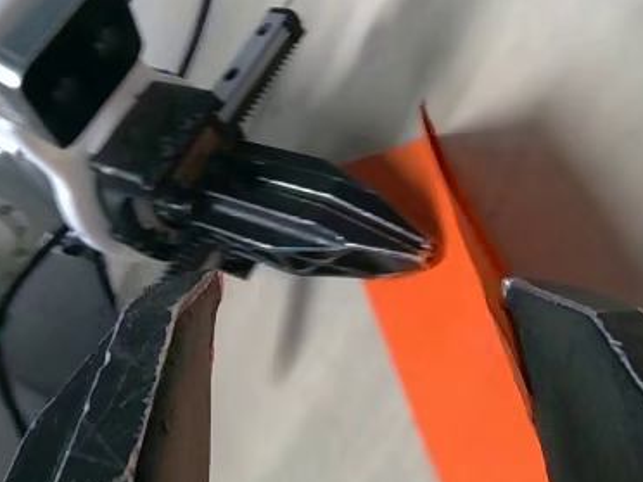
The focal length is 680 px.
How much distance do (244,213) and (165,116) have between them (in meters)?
0.035

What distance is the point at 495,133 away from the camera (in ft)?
0.499

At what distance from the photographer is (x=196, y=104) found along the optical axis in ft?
0.606

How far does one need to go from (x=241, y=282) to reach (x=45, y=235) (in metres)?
0.075

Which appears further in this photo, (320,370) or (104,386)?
(320,370)

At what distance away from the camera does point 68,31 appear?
6.14 inches

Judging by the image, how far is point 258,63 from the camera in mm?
198

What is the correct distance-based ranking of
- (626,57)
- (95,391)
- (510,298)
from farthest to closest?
1. (626,57)
2. (510,298)
3. (95,391)

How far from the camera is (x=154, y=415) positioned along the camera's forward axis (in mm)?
66

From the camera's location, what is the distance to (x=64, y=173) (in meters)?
0.186

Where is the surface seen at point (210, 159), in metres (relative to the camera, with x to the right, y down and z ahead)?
(-0.031, -0.023, 0.189)

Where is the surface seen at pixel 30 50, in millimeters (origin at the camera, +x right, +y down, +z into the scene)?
(-66, -43, 150)

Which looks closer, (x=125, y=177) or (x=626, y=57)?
(x=626, y=57)

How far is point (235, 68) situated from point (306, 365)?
90 millimetres

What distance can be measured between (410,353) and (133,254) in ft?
0.316

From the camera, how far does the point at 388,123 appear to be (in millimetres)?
191

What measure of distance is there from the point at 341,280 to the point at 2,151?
0.125 metres

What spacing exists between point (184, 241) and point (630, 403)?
150 millimetres

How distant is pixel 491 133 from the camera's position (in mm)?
153

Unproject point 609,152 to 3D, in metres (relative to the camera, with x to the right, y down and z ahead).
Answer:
(0.053, -0.016, 0.125)

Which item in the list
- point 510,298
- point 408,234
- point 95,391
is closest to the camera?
point 95,391

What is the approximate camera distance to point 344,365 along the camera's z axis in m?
0.182
